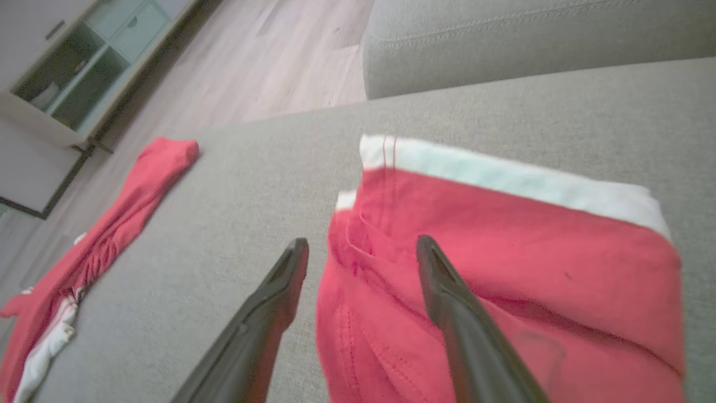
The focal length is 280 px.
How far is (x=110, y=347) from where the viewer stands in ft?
0.887

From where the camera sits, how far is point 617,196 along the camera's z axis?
140 millimetres

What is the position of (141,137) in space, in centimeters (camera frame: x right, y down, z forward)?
(-119.2, -47.6, 148.4)

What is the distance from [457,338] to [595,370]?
3.78 inches

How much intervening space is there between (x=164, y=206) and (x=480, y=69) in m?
0.452

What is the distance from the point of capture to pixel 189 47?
6.124ft

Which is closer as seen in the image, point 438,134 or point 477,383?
point 477,383

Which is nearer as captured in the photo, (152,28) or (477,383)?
(477,383)

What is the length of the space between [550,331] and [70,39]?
2.367 metres

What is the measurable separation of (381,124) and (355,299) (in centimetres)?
18.3

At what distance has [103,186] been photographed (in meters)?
1.406

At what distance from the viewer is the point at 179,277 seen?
0.878ft

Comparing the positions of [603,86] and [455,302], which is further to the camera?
[603,86]

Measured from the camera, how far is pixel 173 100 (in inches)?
60.48

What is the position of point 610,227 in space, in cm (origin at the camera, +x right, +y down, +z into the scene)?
(12.6, 0.2, 13.4)

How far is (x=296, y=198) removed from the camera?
253mm

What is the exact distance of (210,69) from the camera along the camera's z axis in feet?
5.000

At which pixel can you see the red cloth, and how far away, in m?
(503, 252), 0.144 m
